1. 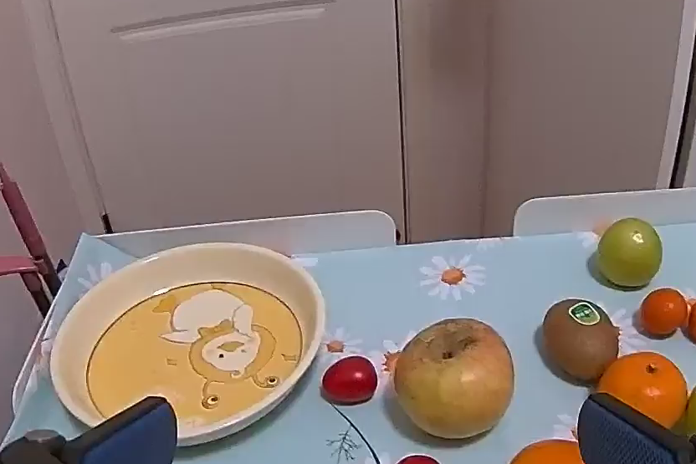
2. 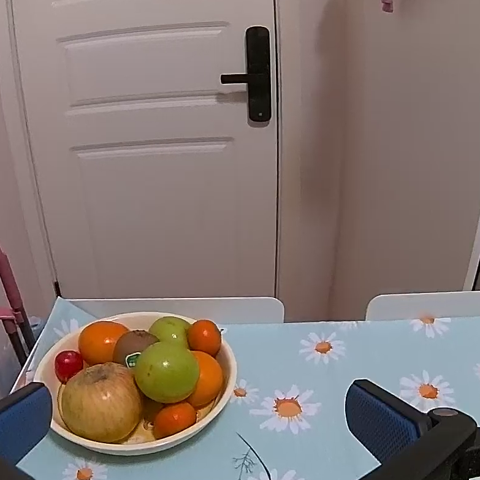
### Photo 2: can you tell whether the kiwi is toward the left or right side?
Left.

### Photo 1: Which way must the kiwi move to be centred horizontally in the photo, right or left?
Left.

